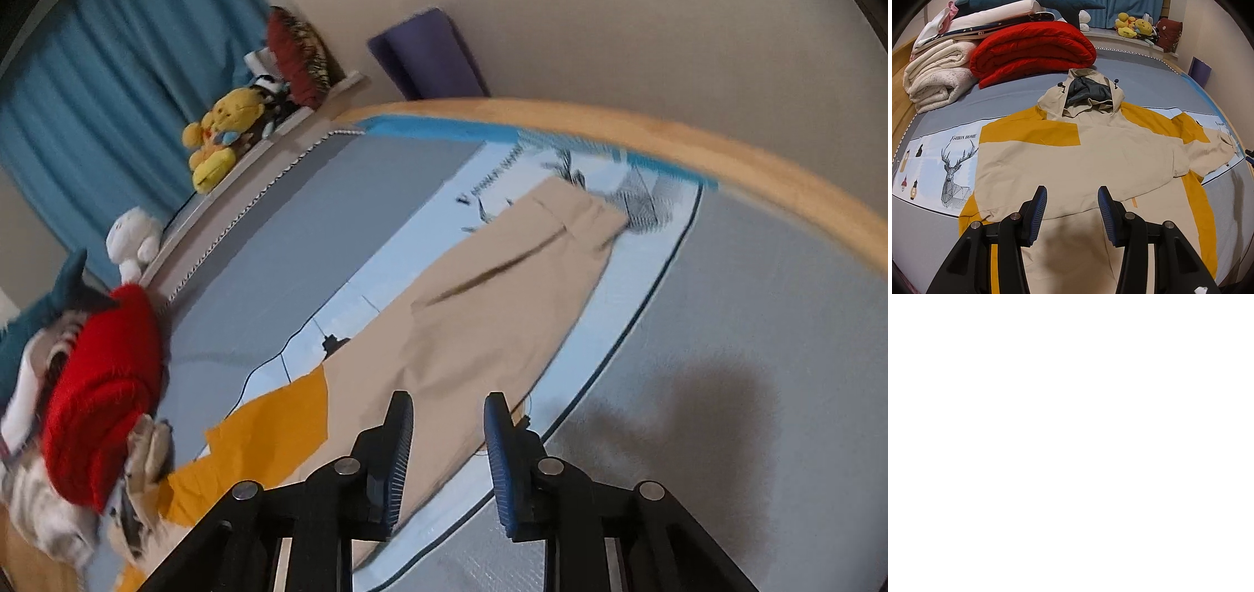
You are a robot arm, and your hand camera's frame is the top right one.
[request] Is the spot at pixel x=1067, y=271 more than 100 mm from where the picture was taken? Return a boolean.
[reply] true
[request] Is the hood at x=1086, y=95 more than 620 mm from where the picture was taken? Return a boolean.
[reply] false
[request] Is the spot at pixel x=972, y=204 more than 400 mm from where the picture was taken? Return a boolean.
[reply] false
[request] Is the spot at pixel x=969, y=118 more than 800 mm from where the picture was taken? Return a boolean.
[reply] false
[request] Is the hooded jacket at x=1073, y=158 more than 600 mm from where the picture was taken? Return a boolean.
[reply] false
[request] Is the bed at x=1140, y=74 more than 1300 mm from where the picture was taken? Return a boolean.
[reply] false
